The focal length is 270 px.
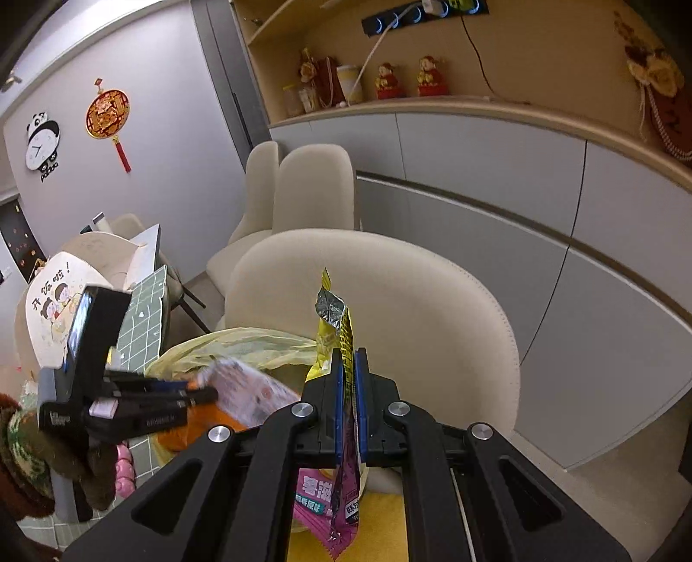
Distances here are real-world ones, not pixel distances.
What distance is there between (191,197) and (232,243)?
0.82 metres

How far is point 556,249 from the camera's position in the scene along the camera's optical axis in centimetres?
37.8

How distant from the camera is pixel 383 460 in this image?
6.6 cm

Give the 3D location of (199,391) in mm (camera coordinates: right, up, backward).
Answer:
(-140, -97, -215)

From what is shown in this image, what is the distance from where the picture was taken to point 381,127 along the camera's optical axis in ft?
1.91

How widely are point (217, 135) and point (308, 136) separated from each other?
51.38 inches

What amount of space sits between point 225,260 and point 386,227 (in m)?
0.87

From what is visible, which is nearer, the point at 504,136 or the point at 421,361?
the point at 421,361

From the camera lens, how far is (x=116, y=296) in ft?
0.43

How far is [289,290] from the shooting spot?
29.3cm

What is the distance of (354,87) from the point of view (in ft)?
2.76

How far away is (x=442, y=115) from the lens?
1.398ft

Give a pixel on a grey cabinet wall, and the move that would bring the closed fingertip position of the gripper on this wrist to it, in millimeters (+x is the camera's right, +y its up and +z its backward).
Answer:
(562, 215), offset (375, 166, -210)

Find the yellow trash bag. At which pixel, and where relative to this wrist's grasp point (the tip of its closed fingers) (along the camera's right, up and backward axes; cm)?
[242,341], offset (-12.5, -2.5, -17.1)

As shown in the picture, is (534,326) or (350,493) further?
(534,326)

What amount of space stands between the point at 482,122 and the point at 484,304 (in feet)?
1.28

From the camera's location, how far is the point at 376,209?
2.632 ft

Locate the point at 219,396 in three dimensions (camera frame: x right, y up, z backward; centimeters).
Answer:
(-12.8, -10.8, -23.5)

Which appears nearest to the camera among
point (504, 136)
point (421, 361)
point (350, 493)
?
point (350, 493)
